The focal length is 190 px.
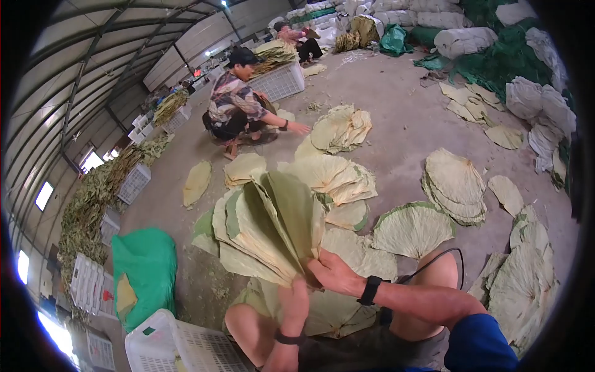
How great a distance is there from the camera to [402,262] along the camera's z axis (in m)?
0.643

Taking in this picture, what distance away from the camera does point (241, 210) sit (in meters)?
0.323

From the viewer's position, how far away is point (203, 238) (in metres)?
0.279

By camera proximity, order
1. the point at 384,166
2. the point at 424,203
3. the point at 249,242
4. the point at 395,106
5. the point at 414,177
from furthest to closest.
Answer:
the point at 395,106, the point at 384,166, the point at 414,177, the point at 424,203, the point at 249,242

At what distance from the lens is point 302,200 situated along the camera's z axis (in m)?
0.305

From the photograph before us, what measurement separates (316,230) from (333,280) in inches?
3.82

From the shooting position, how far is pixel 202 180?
1.675m

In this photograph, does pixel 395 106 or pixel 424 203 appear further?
pixel 395 106

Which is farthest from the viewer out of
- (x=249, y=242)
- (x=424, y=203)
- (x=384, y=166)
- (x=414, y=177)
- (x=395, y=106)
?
(x=395, y=106)

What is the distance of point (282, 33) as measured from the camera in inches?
84.89

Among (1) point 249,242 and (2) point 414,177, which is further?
(2) point 414,177

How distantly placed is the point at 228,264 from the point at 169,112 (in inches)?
169.35

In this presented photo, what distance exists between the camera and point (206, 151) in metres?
2.038

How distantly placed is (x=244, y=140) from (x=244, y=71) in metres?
0.660

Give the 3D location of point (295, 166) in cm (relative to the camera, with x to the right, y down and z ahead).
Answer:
(0.9, -6.1, 116.0)

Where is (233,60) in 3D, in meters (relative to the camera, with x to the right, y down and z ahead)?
(-0.436, -0.822, 1.127)

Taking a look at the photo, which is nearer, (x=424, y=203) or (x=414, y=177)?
(x=424, y=203)

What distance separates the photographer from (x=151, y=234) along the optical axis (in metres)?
1.168

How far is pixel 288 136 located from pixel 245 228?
48.68 inches

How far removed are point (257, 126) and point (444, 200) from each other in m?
1.373

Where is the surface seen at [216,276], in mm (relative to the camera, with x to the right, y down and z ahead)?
(-481, 617, 994)

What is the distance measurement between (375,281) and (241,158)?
1.468 metres

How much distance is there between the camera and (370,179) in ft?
3.022
